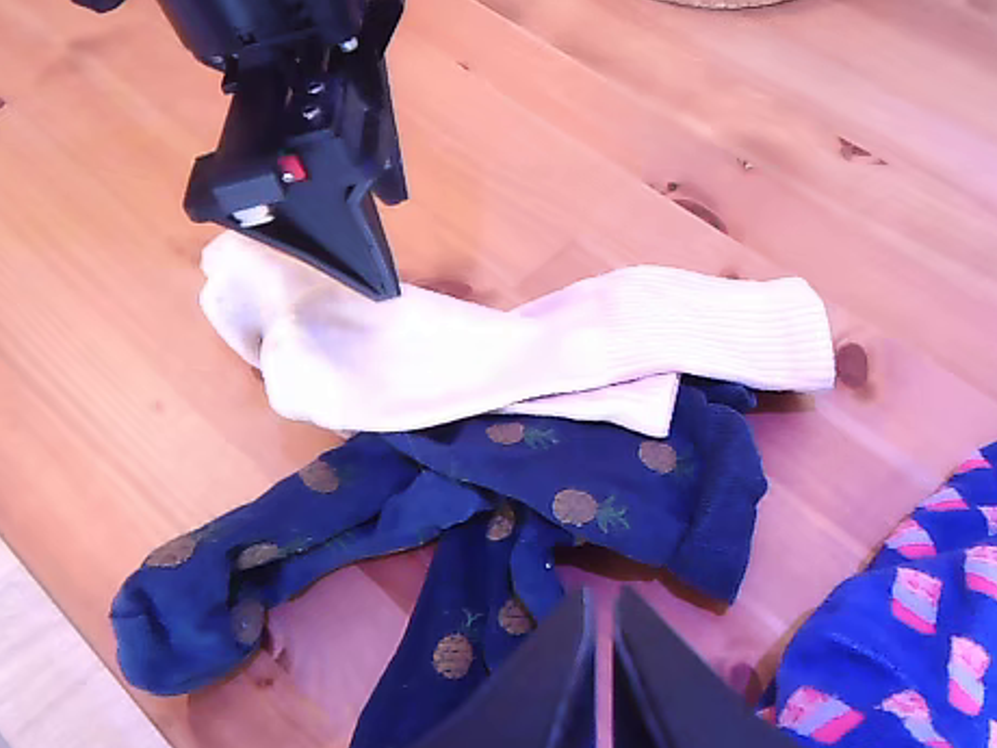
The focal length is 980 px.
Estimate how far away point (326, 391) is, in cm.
37.7
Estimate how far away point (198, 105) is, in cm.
52.8
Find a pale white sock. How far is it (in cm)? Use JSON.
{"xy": [599, 352], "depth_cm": 37.7}
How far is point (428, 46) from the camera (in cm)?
55.3
